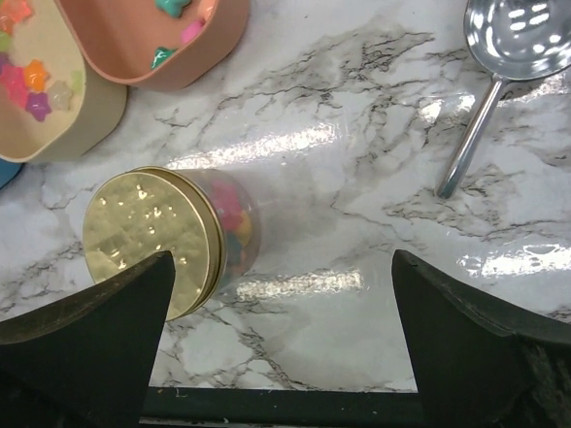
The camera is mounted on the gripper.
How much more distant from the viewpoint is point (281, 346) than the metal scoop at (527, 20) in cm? 8.7 centimetres
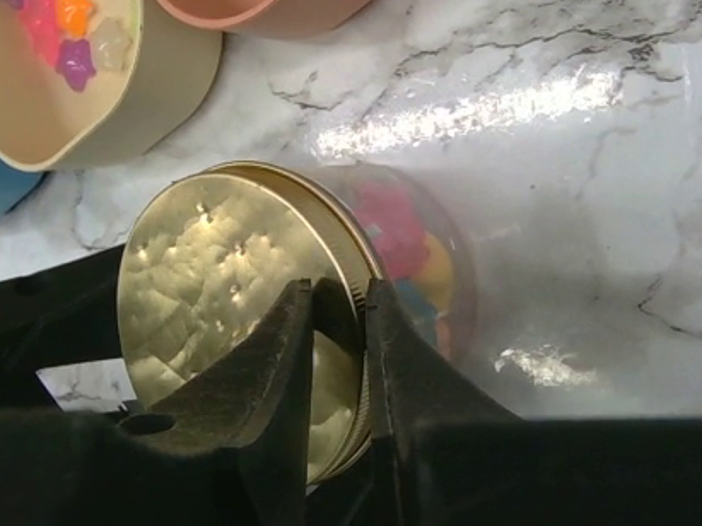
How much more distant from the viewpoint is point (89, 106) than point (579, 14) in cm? 10.3 centimetres
